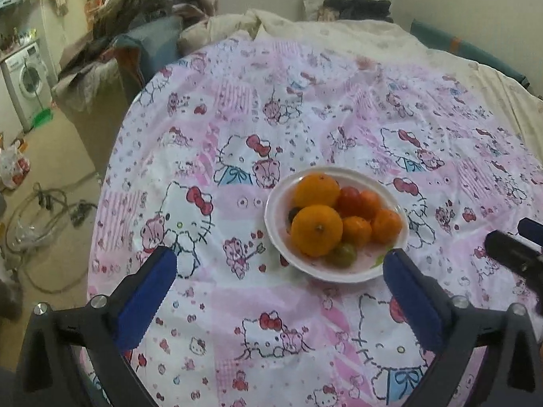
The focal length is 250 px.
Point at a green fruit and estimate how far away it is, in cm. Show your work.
Position in the image: (342, 257)
Edge pixels: (333, 265), (354, 246)
Apparent span = sqrt((354 - 333)^2 + (265 - 246)^2) = 28 px
Real span: about 3.3 cm
Depth = focal length * real span / apparent span = 250 * 3.3 / 28 = 29.5 cm
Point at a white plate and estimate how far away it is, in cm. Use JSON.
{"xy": [367, 267], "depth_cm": 27.2}
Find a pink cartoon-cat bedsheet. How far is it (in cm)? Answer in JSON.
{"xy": [242, 332], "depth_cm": 20.8}
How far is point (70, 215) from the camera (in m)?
0.838
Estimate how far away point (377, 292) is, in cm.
25.5
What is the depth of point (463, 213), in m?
0.338
